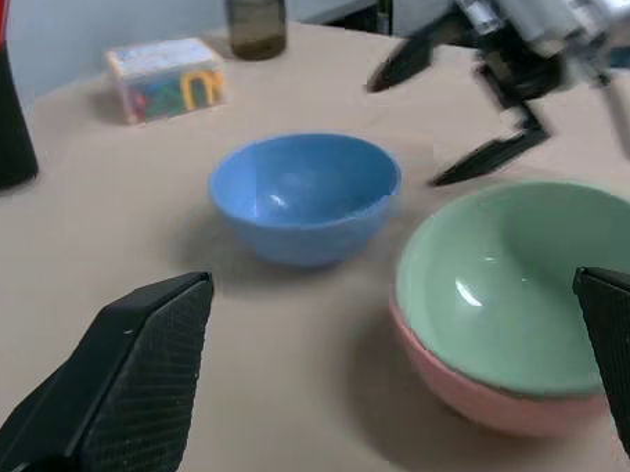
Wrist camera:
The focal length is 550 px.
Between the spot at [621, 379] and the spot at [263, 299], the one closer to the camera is the spot at [621, 379].
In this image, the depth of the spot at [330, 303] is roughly 345mm.
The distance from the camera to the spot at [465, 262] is 311mm.
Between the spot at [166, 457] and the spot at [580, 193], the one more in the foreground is the spot at [166, 457].
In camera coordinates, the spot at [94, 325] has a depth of 74mm.
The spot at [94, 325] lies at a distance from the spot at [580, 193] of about 273mm.
